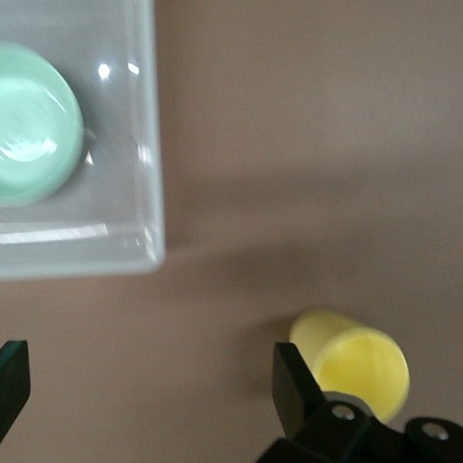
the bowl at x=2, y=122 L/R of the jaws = left
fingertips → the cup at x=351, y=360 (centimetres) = 27.1
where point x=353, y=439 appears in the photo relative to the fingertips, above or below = below
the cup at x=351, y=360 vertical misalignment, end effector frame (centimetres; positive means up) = -8.9
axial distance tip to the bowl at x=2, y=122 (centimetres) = 20.8
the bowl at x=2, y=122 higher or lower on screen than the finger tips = higher
